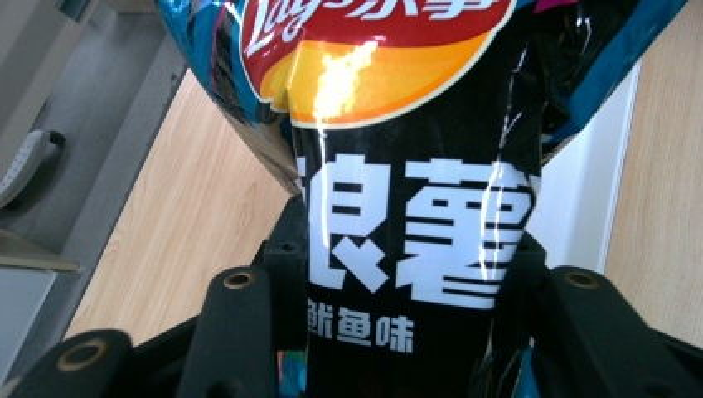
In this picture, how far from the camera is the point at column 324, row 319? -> ~0.076m
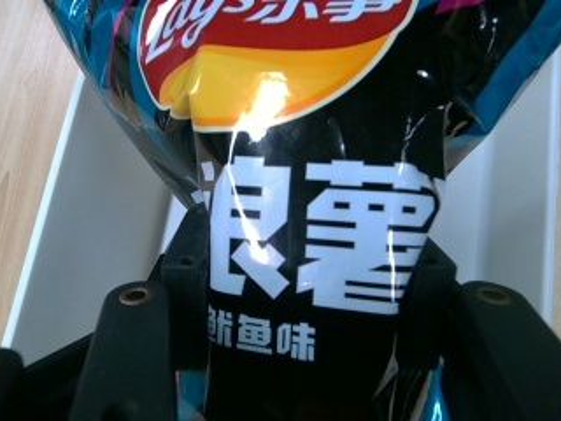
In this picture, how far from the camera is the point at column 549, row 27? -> ~0.069m
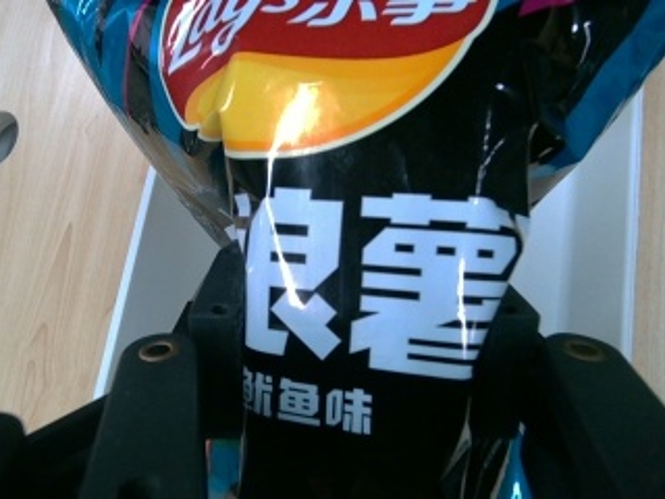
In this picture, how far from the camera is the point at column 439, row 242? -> ~0.069m
